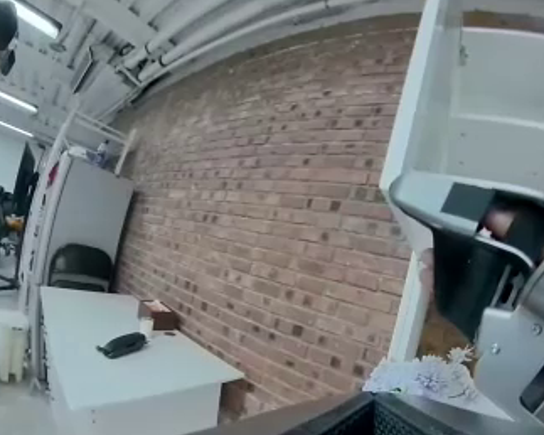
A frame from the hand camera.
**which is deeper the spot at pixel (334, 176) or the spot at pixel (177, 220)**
the spot at pixel (177, 220)

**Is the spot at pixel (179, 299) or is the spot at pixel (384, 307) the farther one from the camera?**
the spot at pixel (179, 299)

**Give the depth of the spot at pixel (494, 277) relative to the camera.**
11.6 centimetres

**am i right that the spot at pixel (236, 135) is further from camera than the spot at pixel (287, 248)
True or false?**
true

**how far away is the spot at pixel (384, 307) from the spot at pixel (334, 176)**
51.5 centimetres

